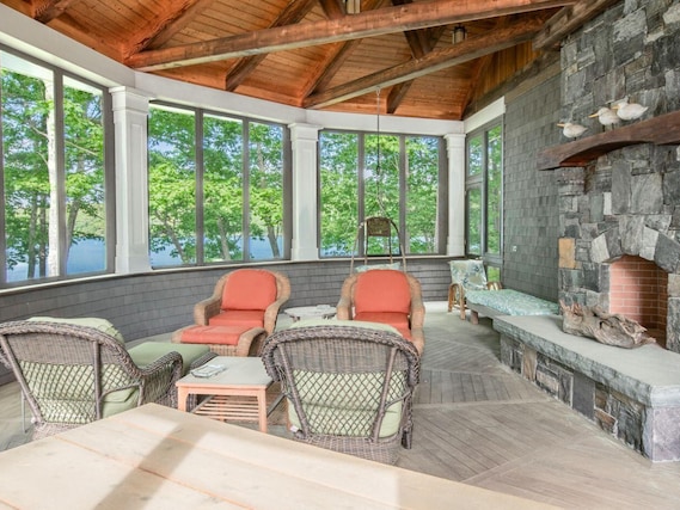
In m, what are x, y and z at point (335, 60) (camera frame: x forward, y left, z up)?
(8.31, 0.08, 3.28)

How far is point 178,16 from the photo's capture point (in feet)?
21.0

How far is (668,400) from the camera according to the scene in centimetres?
294

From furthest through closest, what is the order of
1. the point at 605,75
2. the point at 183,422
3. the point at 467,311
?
the point at 467,311, the point at 605,75, the point at 183,422

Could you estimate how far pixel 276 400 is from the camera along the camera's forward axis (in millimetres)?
3769

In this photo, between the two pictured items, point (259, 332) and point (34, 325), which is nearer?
point (34, 325)

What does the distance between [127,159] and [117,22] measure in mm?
1673

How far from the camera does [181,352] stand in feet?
12.7

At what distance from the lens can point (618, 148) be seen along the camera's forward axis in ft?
14.3

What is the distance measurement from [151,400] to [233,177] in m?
5.63

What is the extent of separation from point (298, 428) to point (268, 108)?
6942 mm

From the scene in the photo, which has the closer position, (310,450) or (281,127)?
(310,450)

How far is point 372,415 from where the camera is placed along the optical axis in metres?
2.45

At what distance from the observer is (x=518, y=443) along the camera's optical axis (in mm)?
3274

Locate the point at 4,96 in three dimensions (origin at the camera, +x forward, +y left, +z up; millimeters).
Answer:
(4994, 3330, 1578)

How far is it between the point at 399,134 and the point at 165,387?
762cm

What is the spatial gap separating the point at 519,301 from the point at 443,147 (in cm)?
448

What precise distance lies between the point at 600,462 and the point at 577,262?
2.51 m

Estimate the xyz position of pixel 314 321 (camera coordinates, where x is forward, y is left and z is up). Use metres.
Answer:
(2.45, 0.12, -0.33)

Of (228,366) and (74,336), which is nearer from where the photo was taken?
(74,336)

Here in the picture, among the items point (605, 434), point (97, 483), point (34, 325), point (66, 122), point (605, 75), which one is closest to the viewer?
point (97, 483)

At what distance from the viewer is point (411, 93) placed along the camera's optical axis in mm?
9527

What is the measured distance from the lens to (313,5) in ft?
23.6
